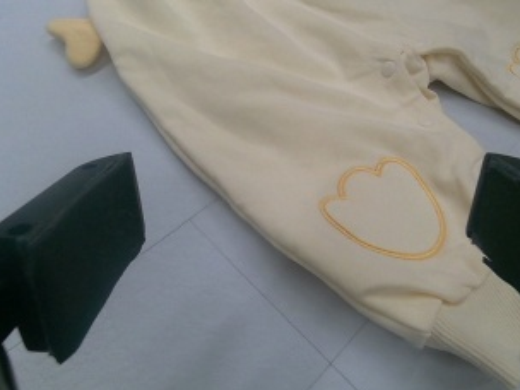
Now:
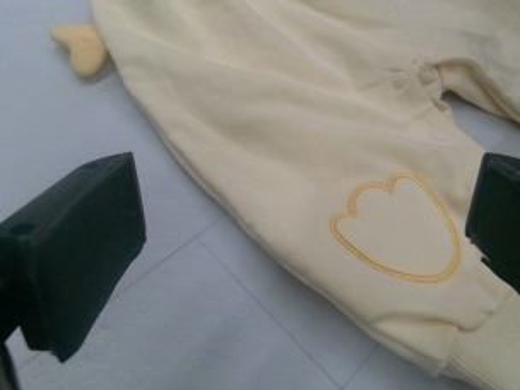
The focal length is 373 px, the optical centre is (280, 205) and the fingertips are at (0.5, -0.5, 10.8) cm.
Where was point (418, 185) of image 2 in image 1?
[405, 169]
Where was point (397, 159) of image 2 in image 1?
[385, 145]
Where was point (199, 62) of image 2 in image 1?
[192, 53]
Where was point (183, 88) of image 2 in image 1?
[177, 78]
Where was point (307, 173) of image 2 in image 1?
[297, 158]
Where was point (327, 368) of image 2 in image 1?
[316, 343]
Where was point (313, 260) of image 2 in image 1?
[303, 239]
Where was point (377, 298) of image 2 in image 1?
[364, 274]
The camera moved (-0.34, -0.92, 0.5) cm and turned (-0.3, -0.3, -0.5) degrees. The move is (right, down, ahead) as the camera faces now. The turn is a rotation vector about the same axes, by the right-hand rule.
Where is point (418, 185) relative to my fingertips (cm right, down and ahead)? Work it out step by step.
In image 1: (405, 169)
Lens distortion: small
Without the rotation = (405, 169) rotated by (0.3, 0.3, 0.5) degrees = (408, 168)
Parallax in y = 168 - 185 = -17 px
Pixels from centre = 168 - 205 = -37 px
Depth = (focal length * move down - pixels from centre * move ahead) / parallax = (373 * (-0.92) - (-37) * 0.5) / (-17) = (-343.16 - (-18.5)) / (-17) = -324.66 / (-17) = 19.1 cm
Right of the camera = (x - centre x) * depth / focal length = (418 - 280) * 19.1 / 373 = 7.1 cm
Down from the camera = (y - centre y) * depth / focal length = (185 - 205) * 19.1 / 373 = -1.0 cm
From the fingertips = (right, down, depth) - fingertips = (7.1, -1.0, 19.1) - (0.5, -0.5, 10.8) = (6.6, -0.5, 8.3) cm
Between the fingers? no
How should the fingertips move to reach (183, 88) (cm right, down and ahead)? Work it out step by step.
In image 1: (177, 78)
Lens distortion: small
Without the rotation = (177, 78) rotated by (0.3, 0.3, 0.5) degrees = (180, 75)
Parallax in y = 75 - 88 = -13 px
Pixels from centre = 75 - 205 = -130 px
Depth = (focal length * move down - pixels from centre * move ahead) / parallax = (373 * (-0.92) - (-130) * 0.5) / (-13) = (-343.16 - (-65)) / (-13) = -278.16 / (-13) = 21.4 cm
Right of the camera = (x - centre x) * depth / focal length = (183 - 280) * 21.4 / 373 = -5.6 cm
Down from the camera = (y - centre y) * depth / focal length = (88 - 205) * 21.4 / 373 = -6.7 cm
From the fingertips = (right, down, depth) - fingertips = (-5.6, -6.7, 21.4) - (0.5, -0.5, 10.8) = (-6.1, -6.2, 10.6) cm
Between the fingers? no
